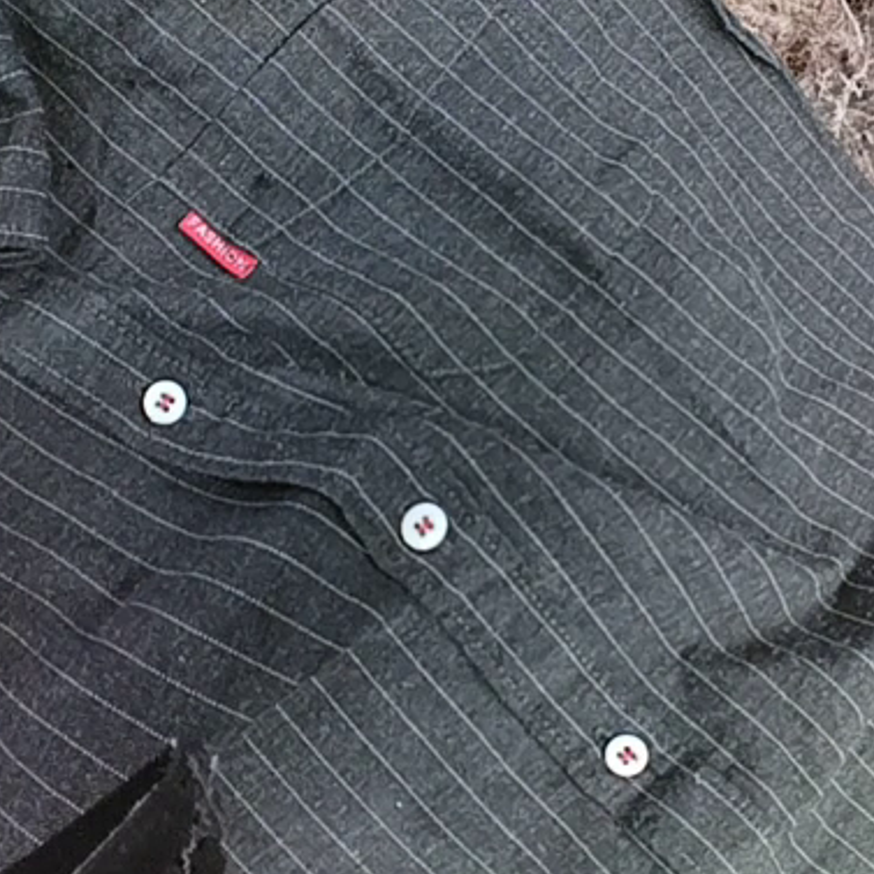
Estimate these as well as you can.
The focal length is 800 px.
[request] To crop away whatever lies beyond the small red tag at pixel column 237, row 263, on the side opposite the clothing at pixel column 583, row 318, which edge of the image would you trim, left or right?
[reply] left
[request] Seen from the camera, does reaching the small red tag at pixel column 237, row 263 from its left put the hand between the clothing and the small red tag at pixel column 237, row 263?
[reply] no
